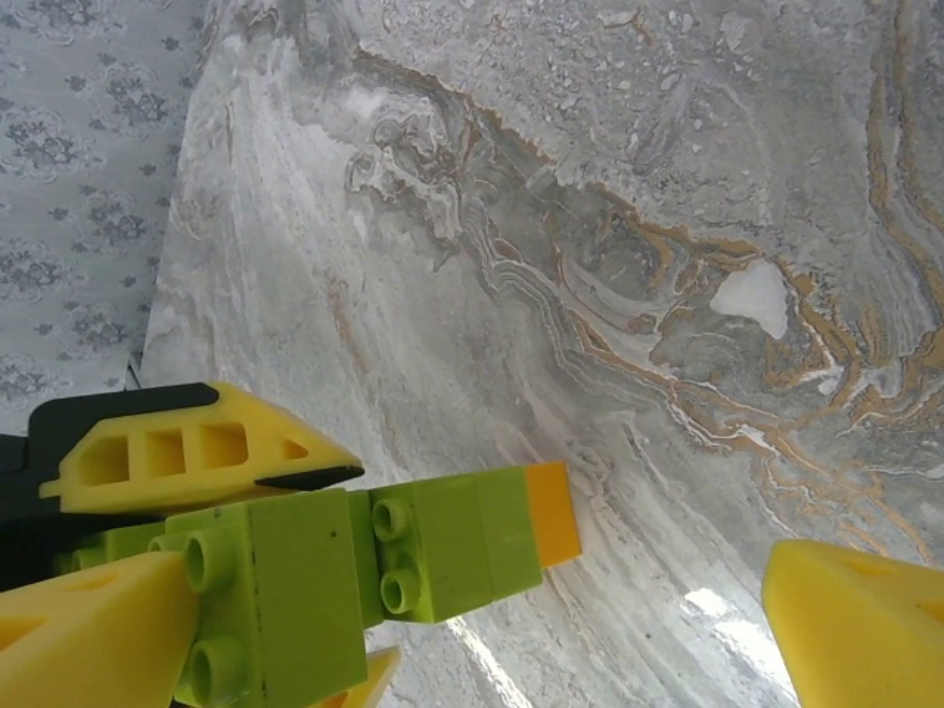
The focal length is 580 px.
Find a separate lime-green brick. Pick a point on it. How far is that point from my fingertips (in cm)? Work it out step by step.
Where the fingertips would meet: pixel (480, 572), depth: about 9.3 cm
Separate lime-green brick: pixel (503, 508), depth: about 15.1 cm
Forward = object depth - fingertip depth = 15.1 - 9.3 = 5.8 cm
Right of the fingertips: about 0.7 cm
Down from the fingertips: about 0.5 cm
Total distance = sqrt(forward^2 + right^2 + down^2) = sqrt(5.8^2 + 0.7^2 + 0.5^2) = 5.9 cm
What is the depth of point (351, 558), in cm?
9.9
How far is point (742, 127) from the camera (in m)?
0.157
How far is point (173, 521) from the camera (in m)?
0.100
